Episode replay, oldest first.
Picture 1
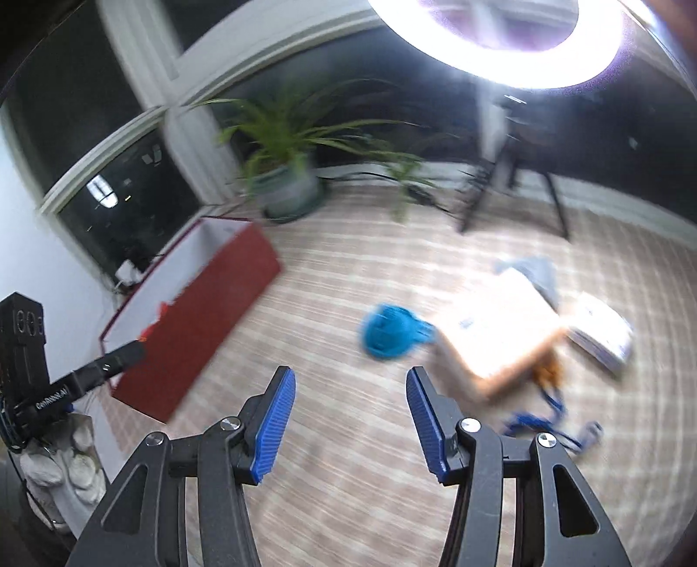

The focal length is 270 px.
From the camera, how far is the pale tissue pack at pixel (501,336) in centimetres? 20.1 centimetres
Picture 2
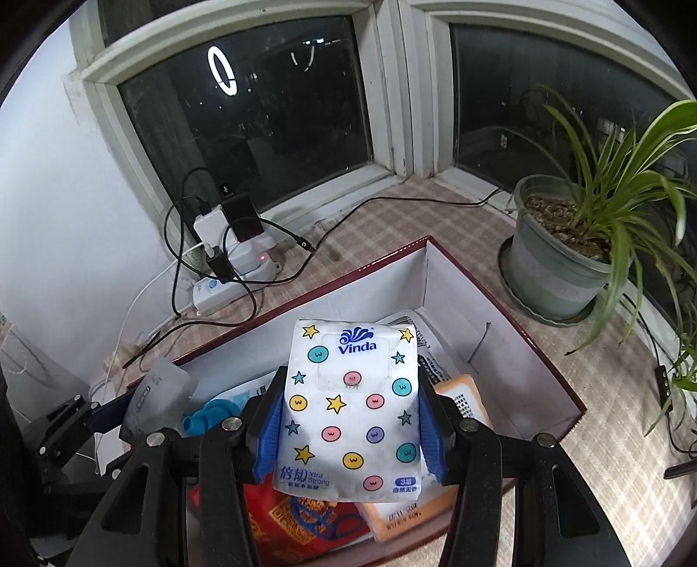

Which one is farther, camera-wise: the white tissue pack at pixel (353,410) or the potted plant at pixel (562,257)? The potted plant
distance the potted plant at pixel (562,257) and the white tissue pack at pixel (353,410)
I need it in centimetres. 22.1 centimetres
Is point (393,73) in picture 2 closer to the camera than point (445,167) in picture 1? Yes
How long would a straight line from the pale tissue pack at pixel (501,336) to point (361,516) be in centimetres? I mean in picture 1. 19.8 centimetres
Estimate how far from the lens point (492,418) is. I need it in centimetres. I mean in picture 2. 20.8 centimetres
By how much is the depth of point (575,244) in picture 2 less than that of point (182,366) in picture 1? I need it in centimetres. 10.2 centimetres
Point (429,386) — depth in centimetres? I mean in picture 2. 9.8 centimetres
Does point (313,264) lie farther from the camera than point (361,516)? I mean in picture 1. Yes
